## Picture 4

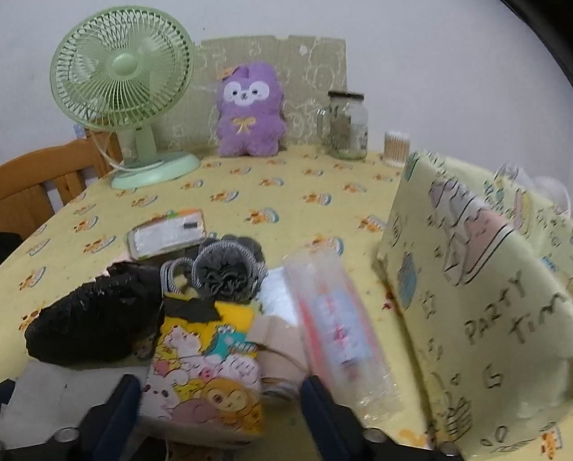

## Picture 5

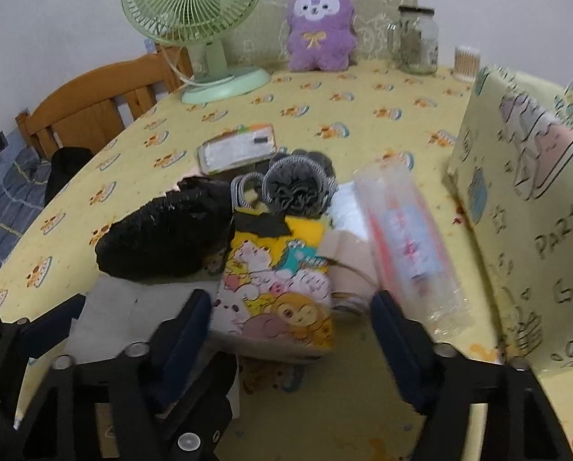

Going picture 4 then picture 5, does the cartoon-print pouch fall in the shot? no
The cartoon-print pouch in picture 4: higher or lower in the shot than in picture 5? lower
